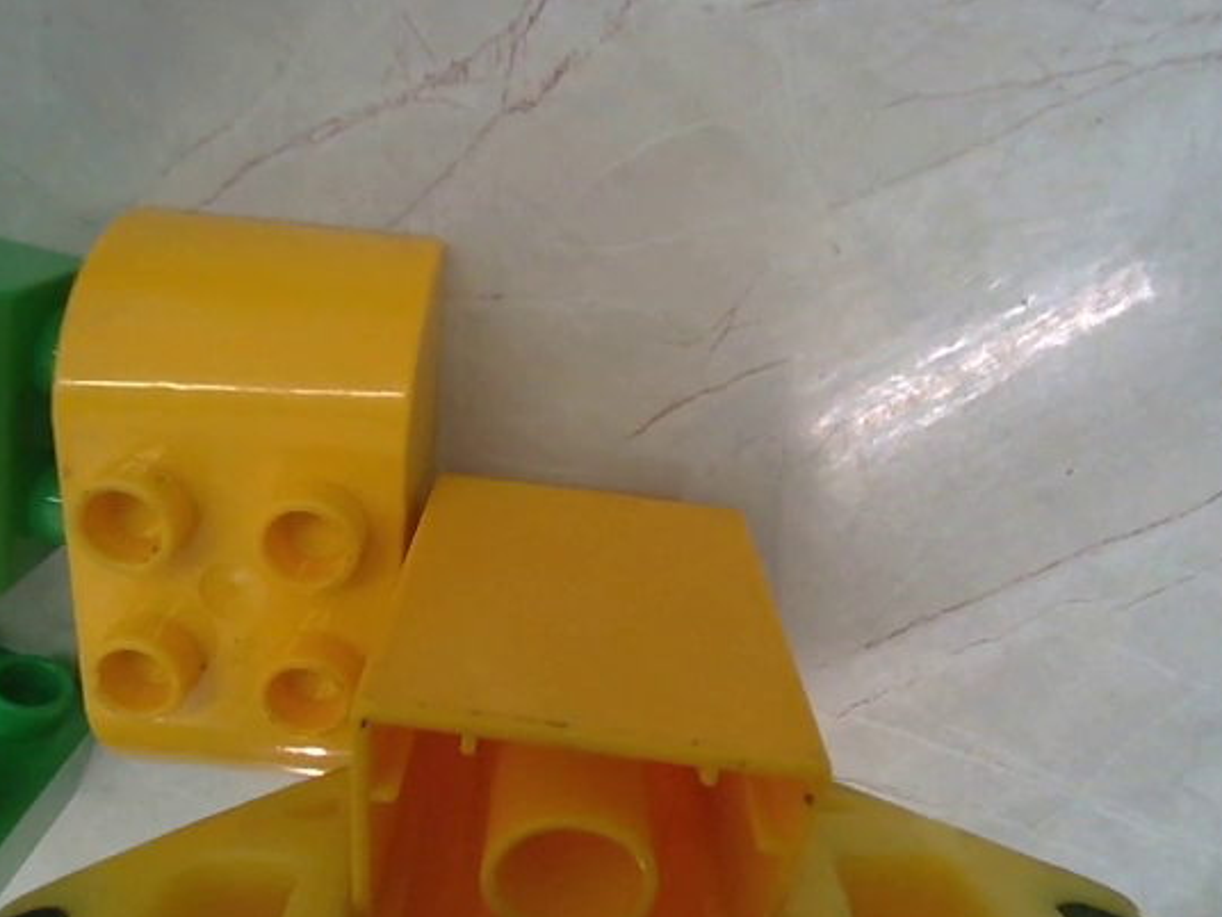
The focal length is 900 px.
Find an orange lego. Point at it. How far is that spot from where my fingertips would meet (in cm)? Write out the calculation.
Where the fingertips would meet: pixel (557, 814), depth ≈ 9.3 cm
Orange lego: pixel (247, 393), depth ≈ 7.6 cm
Forward = object depth - fingertip depth = 7.6 - 9.3 = -1.7 cm
Right of the fingertips ≈ -2.6 cm
Down from the fingertips ≈ -4.2 cm
Straight-line distance = √(forward² + right² + down²) = √((-1.7)² + (-2.6)² + (-4.2)²) = 5.2 cm
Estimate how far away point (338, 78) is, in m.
0.085
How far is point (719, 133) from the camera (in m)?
0.086
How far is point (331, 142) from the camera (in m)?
0.087
